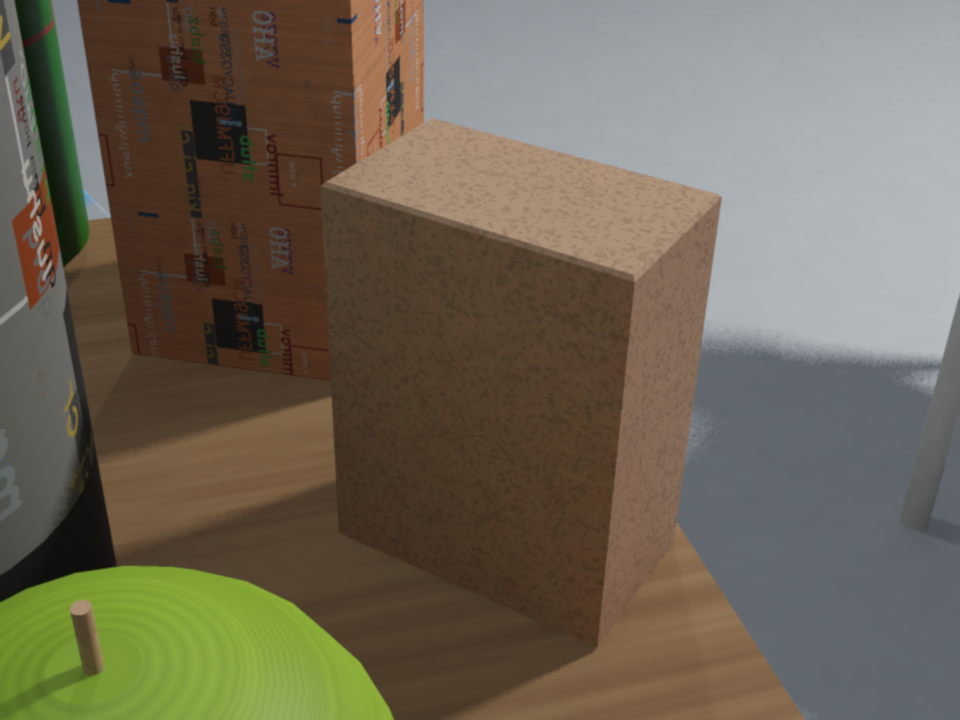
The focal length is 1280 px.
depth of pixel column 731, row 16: 2564 millimeters
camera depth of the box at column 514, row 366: 235 millimeters
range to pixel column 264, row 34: 287 millimeters
